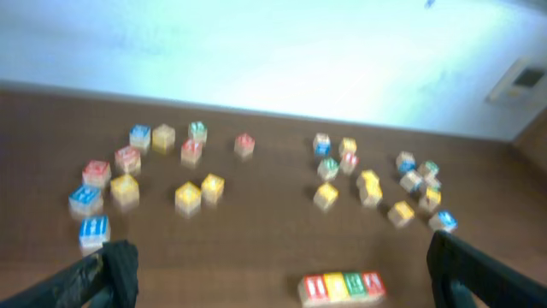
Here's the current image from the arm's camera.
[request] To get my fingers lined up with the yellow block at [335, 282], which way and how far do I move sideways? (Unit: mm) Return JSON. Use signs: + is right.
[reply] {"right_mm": 88}
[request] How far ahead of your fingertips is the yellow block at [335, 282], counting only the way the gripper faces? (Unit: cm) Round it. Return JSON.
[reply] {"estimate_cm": 21}
